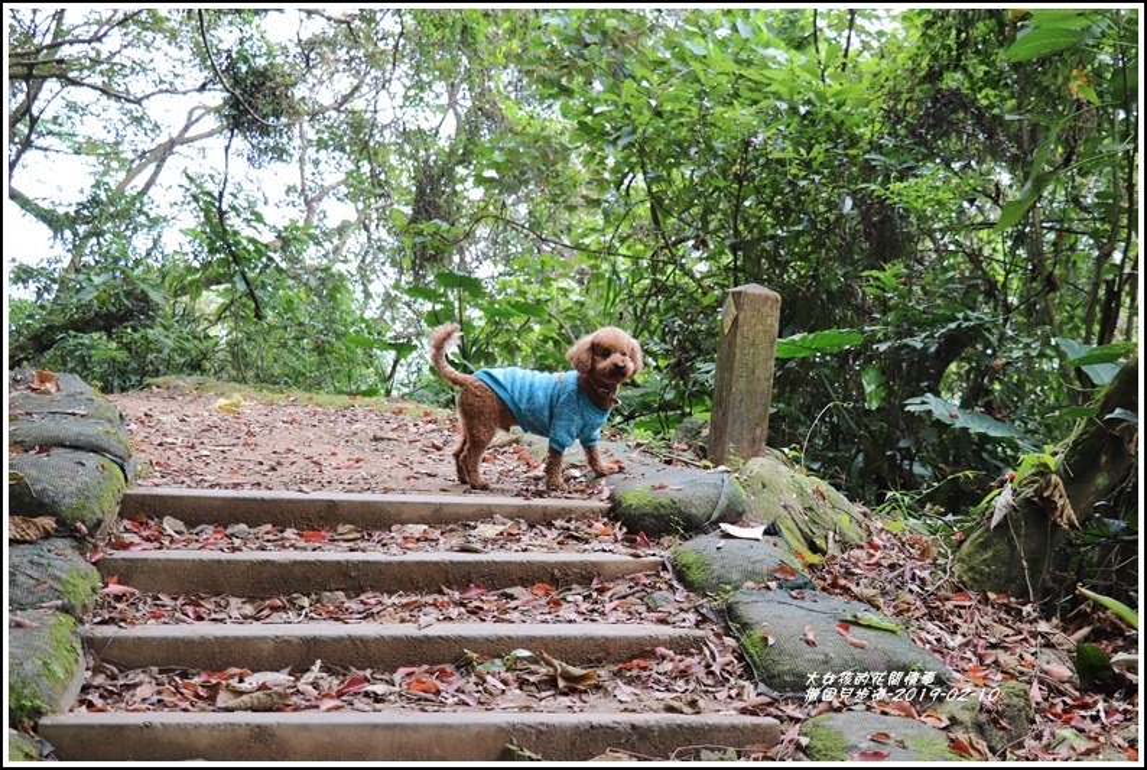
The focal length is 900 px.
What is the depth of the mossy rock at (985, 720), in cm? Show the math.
Opposite edges: (937, 712), (1029, 686)
Physical span ≈ 33.8 cm
Span in pixels = sqrt((1029 - 937)^2 + (712 - 686)^2) = 96 px
Distance from the camera = focal length * physical span / span in pixels = 900 * 33.8 / 96 = 316.9 cm
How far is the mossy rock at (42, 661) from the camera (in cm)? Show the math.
Opposite edges: (33, 610), (33, 723)
Physical span ≈ 35.5 cm
Span in pixels = 723 - 610 = 113 px
Distance from the camera = focal length * physical span / span in pixels = 900 * 35.5 / 113 = 282.7 cm
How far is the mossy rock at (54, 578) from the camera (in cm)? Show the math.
Opposite edges: (8, 578), (101, 578)
Physical span ≈ 33.5 cm
Span in pixels = 101 - 8 = 93 px
Distance from the camera = focal length * physical span / span in pixels = 900 * 33.5 / 93 = 324.2 cm
